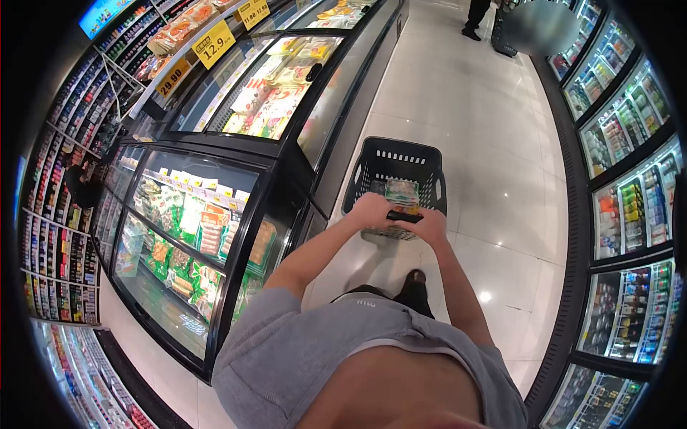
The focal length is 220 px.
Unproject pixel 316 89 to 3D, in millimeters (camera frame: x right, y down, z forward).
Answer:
(-139, -512, 715)

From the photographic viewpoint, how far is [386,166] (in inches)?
47.01

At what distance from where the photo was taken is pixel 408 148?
3.292 feet

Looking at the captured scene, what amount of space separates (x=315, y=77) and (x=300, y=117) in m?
0.218

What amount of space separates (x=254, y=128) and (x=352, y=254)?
0.918 m

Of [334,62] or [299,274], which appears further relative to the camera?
[334,62]

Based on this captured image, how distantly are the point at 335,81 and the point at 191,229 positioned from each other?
1077 millimetres

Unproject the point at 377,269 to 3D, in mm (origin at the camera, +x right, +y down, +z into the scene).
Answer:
(157, 292, 1371)

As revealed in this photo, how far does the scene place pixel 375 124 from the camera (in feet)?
4.827

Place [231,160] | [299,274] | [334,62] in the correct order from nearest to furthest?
[299,274] < [231,160] < [334,62]

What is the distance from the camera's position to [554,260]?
102.2cm

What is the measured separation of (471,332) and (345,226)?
13.85 inches

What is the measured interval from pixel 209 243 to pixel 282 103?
82.9cm

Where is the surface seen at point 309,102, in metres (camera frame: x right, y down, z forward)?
(-0.159, -0.445, 0.704)

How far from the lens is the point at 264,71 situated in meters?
1.006

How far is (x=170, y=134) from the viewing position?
68.0cm

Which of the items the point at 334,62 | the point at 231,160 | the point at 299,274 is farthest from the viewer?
the point at 334,62

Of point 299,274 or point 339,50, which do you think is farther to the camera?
point 339,50

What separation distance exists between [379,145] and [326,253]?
2.530ft

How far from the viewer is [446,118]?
1515 millimetres

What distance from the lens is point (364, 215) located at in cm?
51.6

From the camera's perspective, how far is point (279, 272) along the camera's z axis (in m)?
0.376
